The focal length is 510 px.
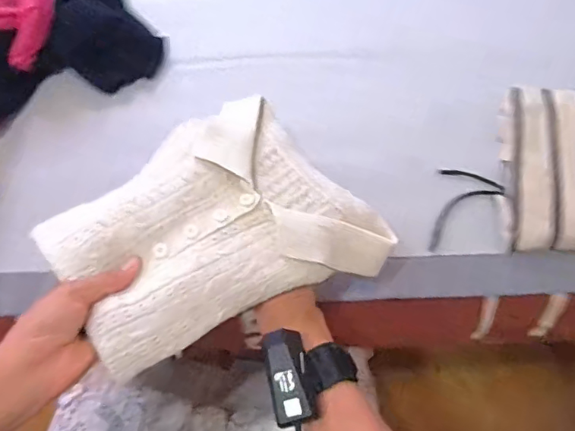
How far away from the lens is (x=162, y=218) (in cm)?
44.8

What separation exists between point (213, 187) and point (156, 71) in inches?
11.71

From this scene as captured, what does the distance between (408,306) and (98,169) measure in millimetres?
424

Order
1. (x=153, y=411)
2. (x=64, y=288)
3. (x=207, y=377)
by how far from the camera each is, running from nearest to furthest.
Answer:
(x=64, y=288) < (x=153, y=411) < (x=207, y=377)

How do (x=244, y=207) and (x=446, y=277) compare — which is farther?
(x=446, y=277)

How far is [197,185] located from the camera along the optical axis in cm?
47.4

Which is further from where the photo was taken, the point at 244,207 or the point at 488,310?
the point at 488,310

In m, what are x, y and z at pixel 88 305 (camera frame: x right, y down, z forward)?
(-0.158, 0.072, 0.400)

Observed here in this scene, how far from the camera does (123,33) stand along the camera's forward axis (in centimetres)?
68.6

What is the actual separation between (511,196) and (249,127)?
0.318 metres

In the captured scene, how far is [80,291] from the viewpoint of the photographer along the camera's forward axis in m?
0.399

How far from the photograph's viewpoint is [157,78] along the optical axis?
692 mm

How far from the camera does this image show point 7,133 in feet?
2.076

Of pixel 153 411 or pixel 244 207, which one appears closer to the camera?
pixel 244 207

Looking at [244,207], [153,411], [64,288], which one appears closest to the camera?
[64,288]

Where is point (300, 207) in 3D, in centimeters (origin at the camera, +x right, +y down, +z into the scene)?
(1.2, -0.8, 49.5)

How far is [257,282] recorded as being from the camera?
442 millimetres

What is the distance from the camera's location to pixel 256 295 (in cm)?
44.0

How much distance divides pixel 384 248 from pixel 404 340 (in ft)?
0.597

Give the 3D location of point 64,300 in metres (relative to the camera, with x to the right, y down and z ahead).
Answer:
(-0.173, 0.066, 0.389)

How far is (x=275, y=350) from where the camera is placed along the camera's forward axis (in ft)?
1.308

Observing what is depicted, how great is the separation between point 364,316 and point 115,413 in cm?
30.2

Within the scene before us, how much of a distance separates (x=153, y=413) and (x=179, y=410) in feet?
0.114
